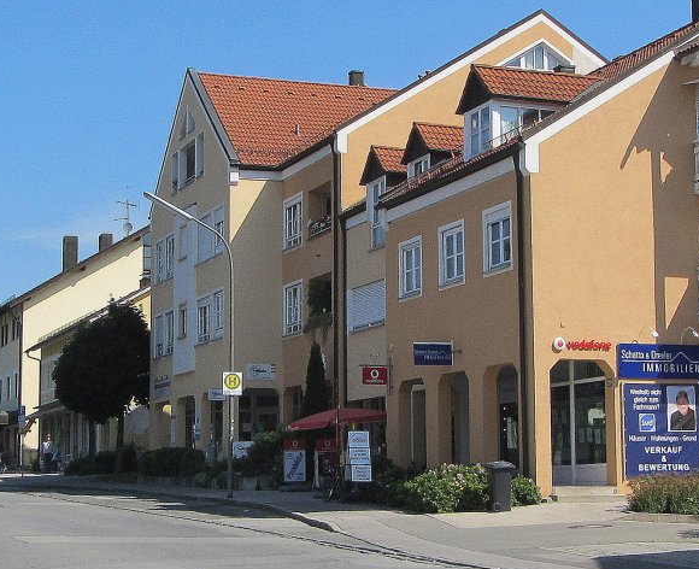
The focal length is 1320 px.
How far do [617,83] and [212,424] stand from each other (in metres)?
20.8

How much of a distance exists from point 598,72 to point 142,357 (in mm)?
24006

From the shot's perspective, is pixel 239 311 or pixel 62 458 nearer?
pixel 239 311

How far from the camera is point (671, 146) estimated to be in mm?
29360

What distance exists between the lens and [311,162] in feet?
135

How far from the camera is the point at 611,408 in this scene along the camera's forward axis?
90.7 feet

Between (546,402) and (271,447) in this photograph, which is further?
(271,447)

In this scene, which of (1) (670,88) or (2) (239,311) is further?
(2) (239,311)

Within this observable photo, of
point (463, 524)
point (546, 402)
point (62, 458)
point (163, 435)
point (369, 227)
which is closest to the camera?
point (463, 524)

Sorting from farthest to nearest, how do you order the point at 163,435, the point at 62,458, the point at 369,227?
the point at 62,458 → the point at 163,435 → the point at 369,227

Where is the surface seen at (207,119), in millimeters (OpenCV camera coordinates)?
(-4932, -5720, 46196)

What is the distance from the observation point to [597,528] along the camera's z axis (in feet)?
72.7

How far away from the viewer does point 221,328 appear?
146 feet

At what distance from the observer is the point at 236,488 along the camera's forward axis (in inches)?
1445

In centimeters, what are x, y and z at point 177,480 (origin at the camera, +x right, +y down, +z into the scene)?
(-569, 649, 4351)

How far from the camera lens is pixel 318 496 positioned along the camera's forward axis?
103ft

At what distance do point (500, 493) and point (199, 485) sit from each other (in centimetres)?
1701

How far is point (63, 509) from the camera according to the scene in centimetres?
3066

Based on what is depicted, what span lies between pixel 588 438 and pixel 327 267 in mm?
12790

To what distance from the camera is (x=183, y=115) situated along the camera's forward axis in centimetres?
4927

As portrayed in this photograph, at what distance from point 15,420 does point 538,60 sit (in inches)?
1723

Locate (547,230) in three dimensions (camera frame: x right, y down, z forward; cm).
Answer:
(415, -112, 2782)

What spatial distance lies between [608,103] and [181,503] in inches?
563
